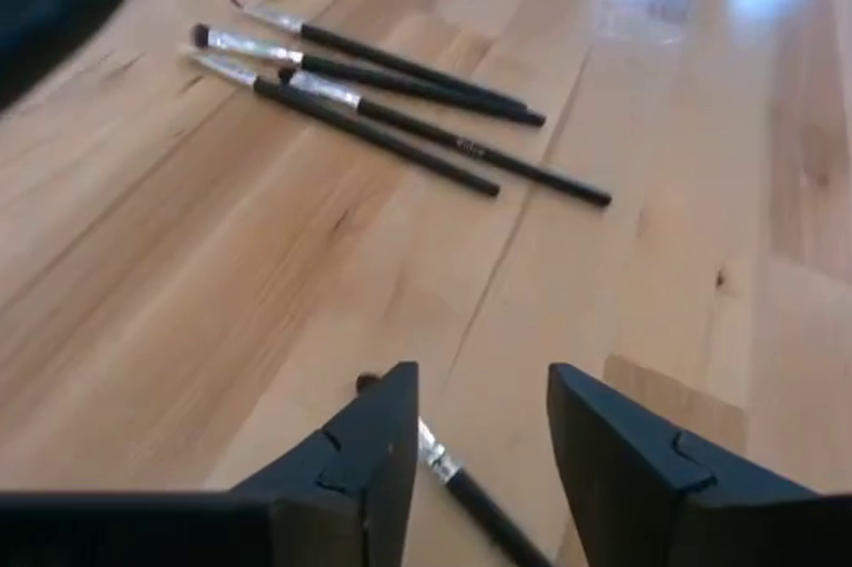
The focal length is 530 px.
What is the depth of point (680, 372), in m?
0.167
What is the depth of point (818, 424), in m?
0.164
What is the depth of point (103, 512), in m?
0.035
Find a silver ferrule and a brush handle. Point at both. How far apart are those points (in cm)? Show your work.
Silver ferrule: at (433, 455), depth ~ 13.8 cm
Brush handle: at (275, 91), depth ~ 20.5 cm
Offset across the image ~ 13.7 cm
Depth offset = 20.5 - 13.8 = 6.7 cm
Distance = sqrt(offset across the image**2 + depth offset**2) = sqrt(13.7**2 + 6.7**2) = 15.3 cm
